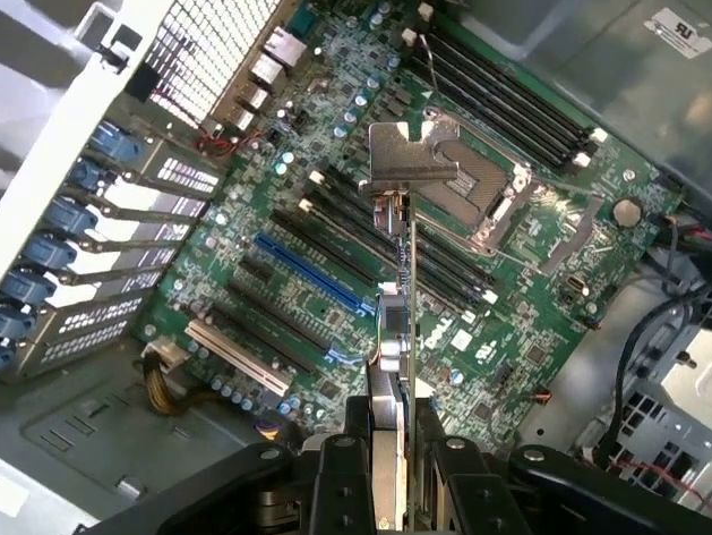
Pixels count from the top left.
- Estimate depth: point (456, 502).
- 7.9 cm.
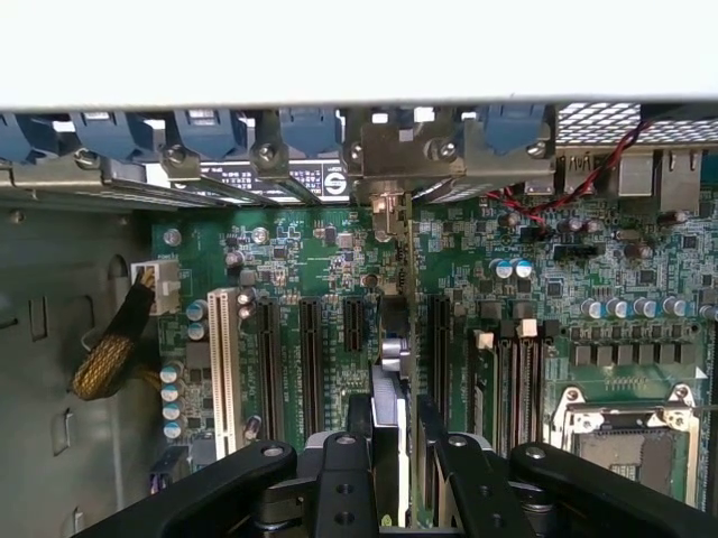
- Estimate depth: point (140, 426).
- 20.6 cm.
